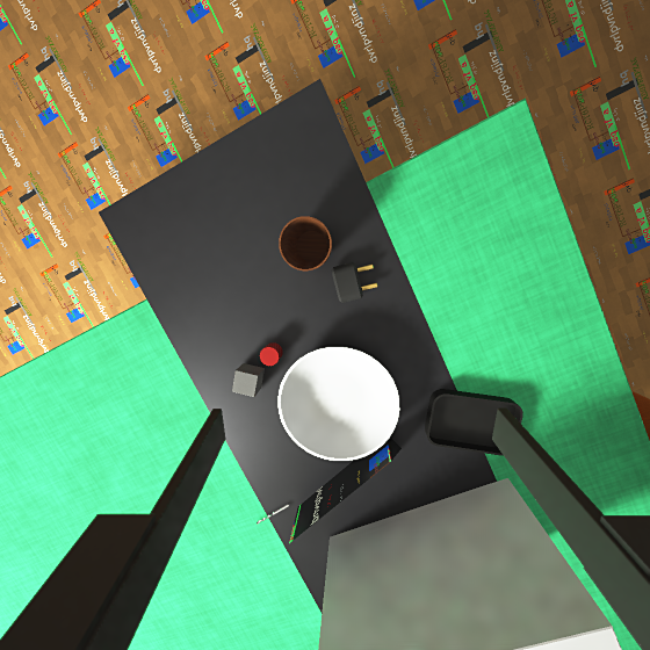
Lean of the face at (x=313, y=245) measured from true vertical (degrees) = 90
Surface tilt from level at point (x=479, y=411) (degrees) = 0
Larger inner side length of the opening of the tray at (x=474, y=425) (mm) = 86
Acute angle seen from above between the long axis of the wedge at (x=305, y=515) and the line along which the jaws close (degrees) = 45
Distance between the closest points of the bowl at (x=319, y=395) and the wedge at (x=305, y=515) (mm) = 5
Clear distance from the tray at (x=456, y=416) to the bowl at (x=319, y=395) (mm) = 38
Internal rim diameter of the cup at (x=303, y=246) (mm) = 44
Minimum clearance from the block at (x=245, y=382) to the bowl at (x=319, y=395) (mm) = 25
